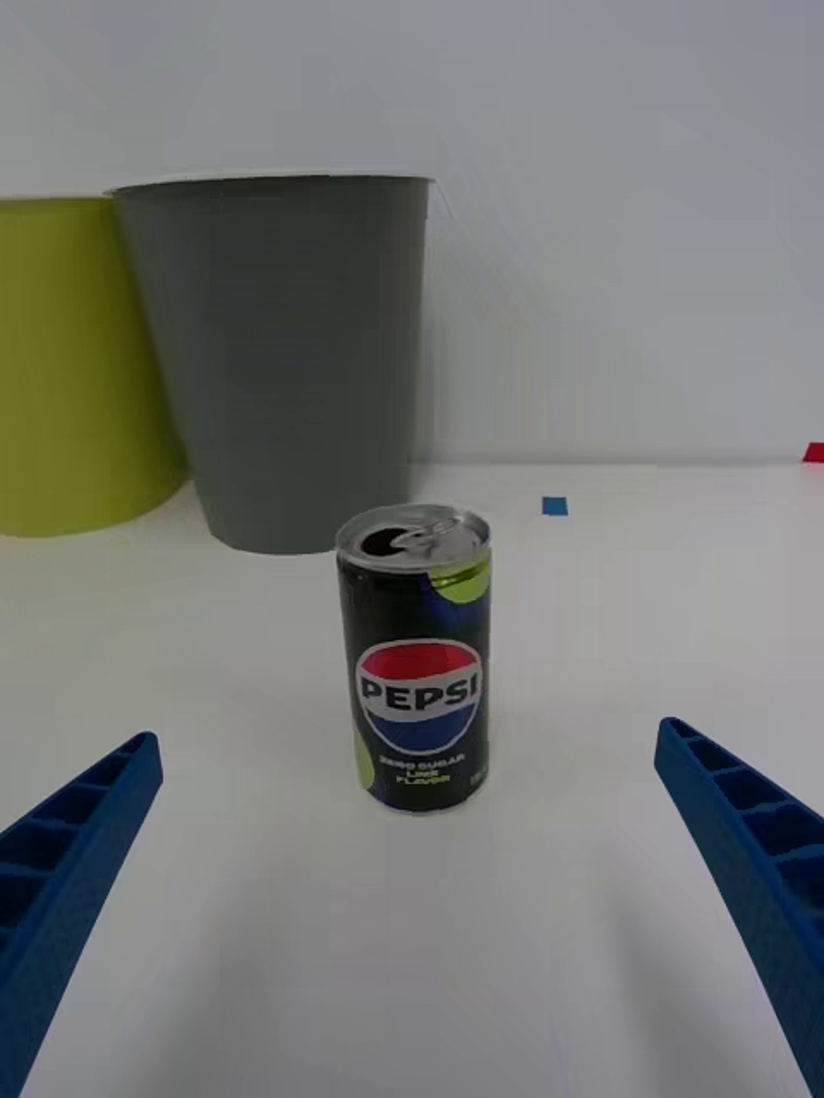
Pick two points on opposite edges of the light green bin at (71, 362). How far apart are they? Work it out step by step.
Actual span: about 22.6 cm
Opposite edges: (93, 199), (93, 529)
Apparent span = 529 - 199 = 330 px
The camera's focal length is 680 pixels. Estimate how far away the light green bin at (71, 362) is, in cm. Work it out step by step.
Depth = focal length * actual span / apparent span = 680 * 22.6 / 330 = 46.6 cm
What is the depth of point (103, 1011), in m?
0.186
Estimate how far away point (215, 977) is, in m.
0.194
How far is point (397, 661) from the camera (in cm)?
21.7
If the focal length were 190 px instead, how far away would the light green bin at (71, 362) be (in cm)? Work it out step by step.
Depth = focal length * actual span / apparent span = 190 * 22.6 / 330 = 13.0 cm
